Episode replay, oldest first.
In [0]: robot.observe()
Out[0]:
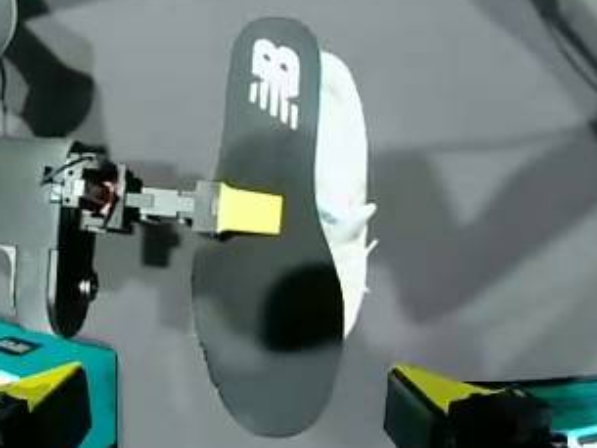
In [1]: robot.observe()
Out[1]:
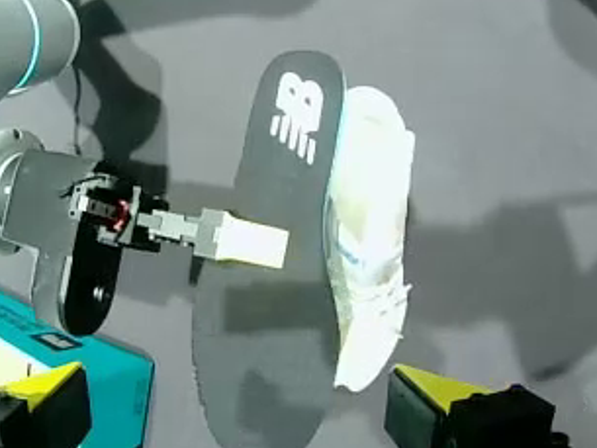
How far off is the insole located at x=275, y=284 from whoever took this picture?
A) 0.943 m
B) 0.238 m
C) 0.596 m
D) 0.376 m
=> B
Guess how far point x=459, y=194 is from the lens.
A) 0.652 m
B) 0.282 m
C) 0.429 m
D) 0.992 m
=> C
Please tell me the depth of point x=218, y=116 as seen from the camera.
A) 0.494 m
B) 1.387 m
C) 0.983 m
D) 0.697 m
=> A
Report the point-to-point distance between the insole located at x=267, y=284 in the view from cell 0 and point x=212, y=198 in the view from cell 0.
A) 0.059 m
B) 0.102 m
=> A
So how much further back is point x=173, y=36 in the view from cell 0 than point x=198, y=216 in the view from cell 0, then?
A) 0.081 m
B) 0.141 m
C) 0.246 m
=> C
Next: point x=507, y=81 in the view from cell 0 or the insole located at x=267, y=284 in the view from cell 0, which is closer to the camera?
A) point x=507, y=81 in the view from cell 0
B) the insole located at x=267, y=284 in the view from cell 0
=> B
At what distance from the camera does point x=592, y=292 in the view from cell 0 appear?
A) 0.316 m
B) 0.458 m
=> B
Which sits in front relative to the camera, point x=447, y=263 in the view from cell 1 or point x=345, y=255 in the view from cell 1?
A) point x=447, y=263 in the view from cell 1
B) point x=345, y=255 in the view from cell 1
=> B
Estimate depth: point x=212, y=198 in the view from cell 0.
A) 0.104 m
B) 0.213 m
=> B
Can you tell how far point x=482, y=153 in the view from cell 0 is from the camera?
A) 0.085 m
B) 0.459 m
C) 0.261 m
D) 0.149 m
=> B
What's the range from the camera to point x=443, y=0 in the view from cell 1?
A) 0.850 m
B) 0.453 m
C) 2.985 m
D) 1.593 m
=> B
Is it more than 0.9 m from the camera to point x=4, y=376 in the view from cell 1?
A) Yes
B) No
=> B
